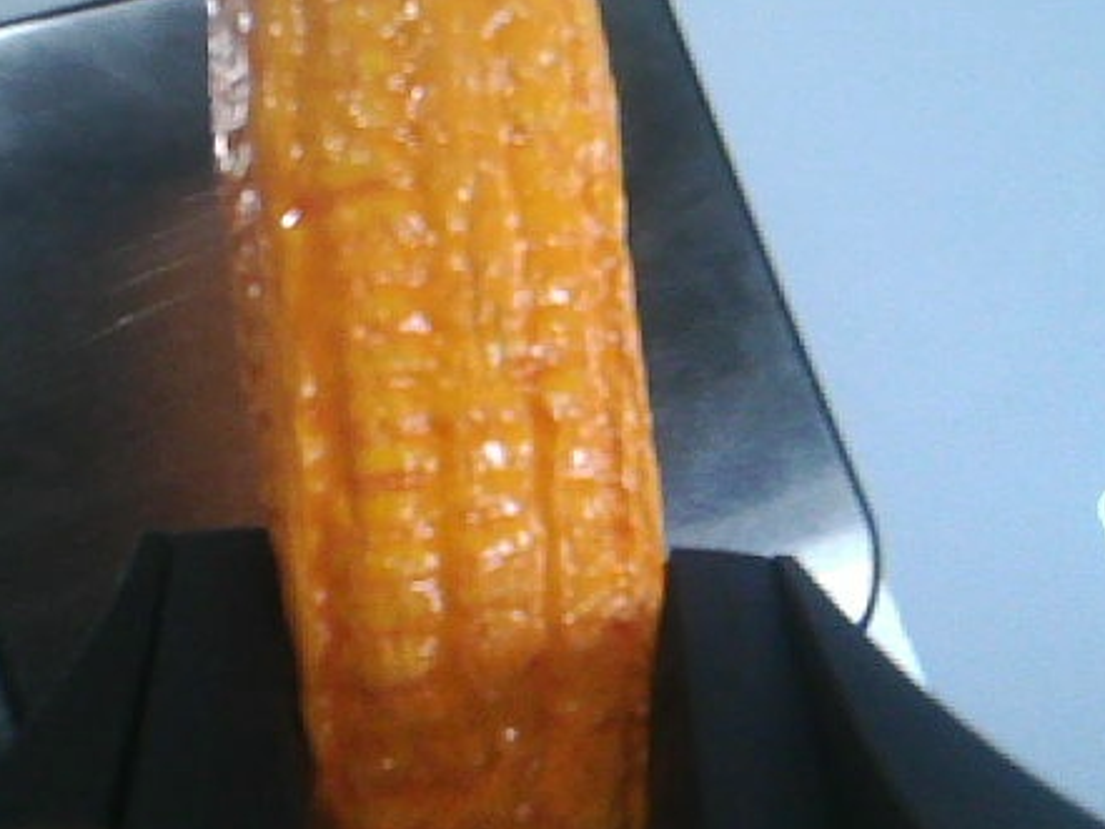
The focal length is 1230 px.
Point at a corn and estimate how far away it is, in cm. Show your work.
Pixel: (414, 116)
Endpoints: (258, 424), (646, 380)
Size in the image = sqrt((646 - 258)^2 + (424 - 380)^2) = 390 px
Real size: about 3.4 cm
Distance = focal length * real size / size in the image = 1230 * 3.4 / 390 = 10.7 cm
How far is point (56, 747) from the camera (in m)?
0.08
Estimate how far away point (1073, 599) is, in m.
0.27
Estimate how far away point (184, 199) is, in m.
0.18
